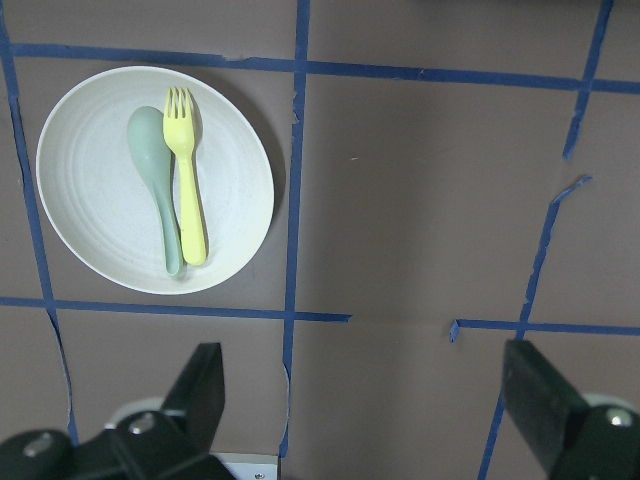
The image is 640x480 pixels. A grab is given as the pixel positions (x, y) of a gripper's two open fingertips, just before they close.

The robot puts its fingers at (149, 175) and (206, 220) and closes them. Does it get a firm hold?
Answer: No

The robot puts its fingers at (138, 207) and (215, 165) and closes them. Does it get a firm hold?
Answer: Yes

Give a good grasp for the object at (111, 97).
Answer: [[128, 183], [216, 186]]

